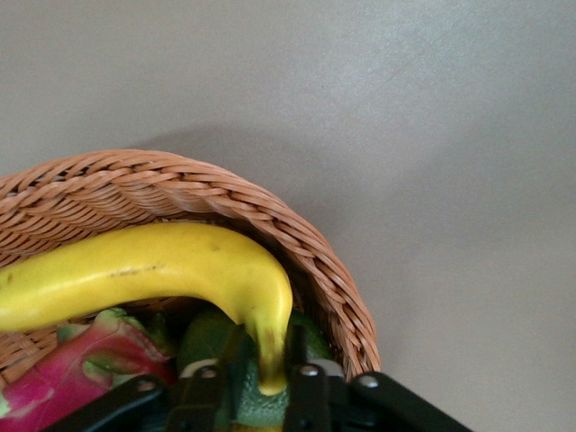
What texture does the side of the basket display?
A woven wicker texture
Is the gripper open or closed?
Partly open
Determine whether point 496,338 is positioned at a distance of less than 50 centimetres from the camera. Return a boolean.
true
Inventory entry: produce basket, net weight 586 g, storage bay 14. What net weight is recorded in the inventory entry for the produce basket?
The recorded net weight is 586 g.
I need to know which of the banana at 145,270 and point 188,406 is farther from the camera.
the banana at 145,270
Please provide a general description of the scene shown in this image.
A woven wicker basket containing a yellow banana, a pink fruit with green-tipped scales and a green item rests on a plain grey surface. The dark jaws of a gripper extend into the view from the bottom edge, near the stem of the banana.
